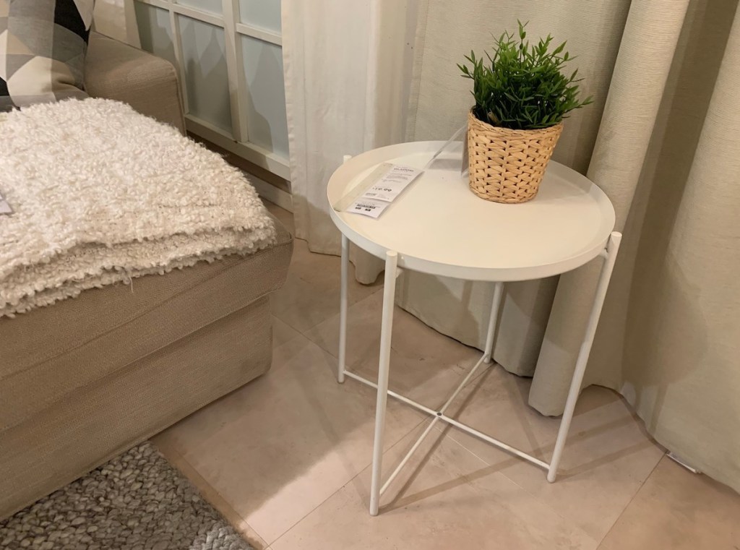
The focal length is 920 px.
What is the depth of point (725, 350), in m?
1.630
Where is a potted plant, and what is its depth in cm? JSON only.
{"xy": [517, 115], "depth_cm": 145.6}
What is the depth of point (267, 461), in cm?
174.9
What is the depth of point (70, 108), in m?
1.821
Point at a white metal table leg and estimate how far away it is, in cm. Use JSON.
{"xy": [383, 377], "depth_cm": 145.8}
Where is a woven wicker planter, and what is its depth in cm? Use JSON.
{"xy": [509, 160], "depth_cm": 146.8}
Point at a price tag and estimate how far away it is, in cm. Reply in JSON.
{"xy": [384, 191], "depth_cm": 154.5}
